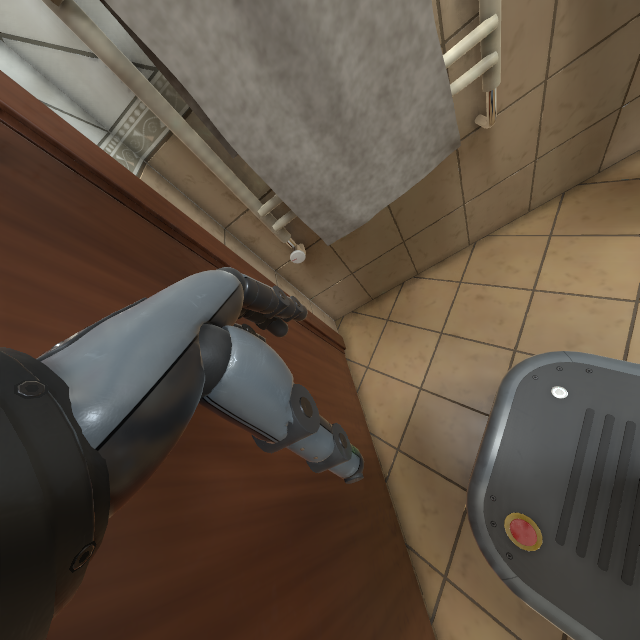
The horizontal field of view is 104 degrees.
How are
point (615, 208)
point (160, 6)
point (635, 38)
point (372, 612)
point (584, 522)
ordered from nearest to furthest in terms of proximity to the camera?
1. point (160, 6)
2. point (584, 522)
3. point (372, 612)
4. point (635, 38)
5. point (615, 208)

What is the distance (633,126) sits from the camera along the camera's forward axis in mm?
684

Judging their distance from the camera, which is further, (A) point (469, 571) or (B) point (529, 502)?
(A) point (469, 571)

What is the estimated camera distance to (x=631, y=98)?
62.3 centimetres

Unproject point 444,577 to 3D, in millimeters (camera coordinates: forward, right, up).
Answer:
(598, 300, -620)

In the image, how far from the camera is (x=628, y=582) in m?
0.330

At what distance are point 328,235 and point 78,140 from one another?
0.445 meters

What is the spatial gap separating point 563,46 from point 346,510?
1.053 meters

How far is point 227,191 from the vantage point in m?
0.587

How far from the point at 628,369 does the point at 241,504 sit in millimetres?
639

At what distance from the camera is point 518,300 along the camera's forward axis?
0.756 m

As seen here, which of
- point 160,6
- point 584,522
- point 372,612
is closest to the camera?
point 160,6

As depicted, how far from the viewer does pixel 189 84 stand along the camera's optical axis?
0.342 meters

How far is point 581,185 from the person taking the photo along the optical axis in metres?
0.795

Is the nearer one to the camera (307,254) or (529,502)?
(529,502)

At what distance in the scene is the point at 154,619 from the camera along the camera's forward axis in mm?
212

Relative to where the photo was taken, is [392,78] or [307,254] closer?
[392,78]

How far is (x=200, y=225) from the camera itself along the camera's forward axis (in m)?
0.567

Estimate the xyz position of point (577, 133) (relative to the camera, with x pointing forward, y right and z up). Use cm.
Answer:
(66.5, 68.9, 49.9)

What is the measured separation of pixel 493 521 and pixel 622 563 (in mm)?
145

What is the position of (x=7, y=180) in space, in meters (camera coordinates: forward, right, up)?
(0.280, -0.352, 0.157)

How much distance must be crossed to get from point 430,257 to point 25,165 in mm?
984

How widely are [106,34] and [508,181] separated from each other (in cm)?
95.2
